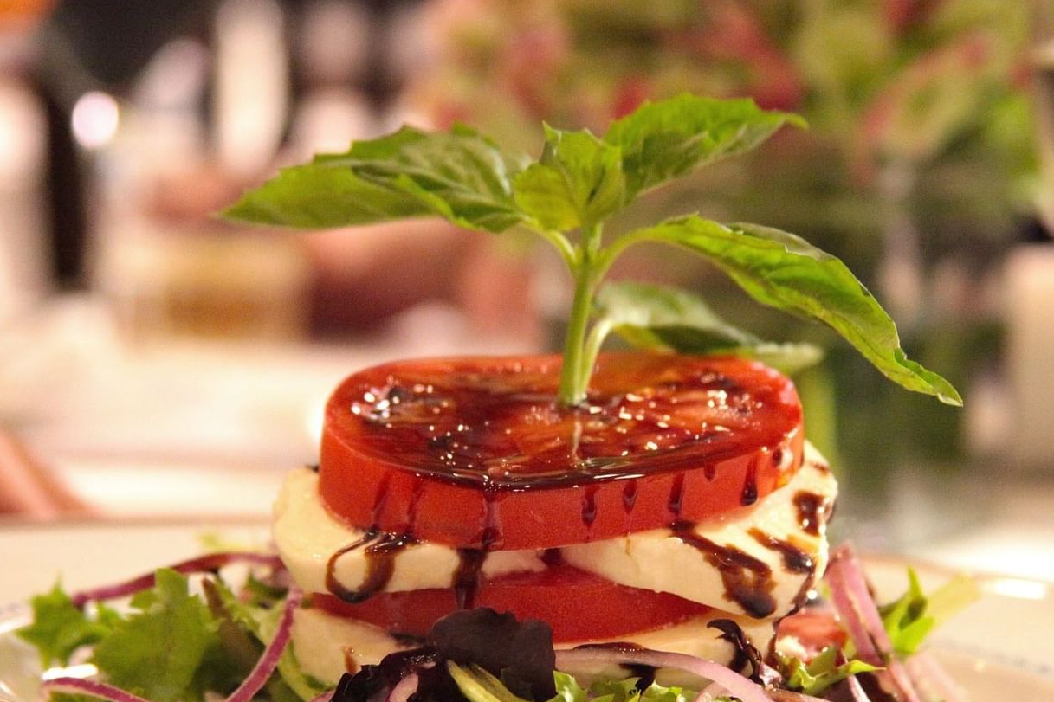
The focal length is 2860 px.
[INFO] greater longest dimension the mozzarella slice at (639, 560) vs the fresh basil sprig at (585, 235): the fresh basil sprig
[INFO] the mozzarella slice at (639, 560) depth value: 43.6 centimeters
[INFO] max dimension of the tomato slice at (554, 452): 7.4 centimeters
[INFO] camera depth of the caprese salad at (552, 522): 42.9 centimeters
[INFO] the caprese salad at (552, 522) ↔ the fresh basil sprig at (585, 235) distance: 5.0 centimeters
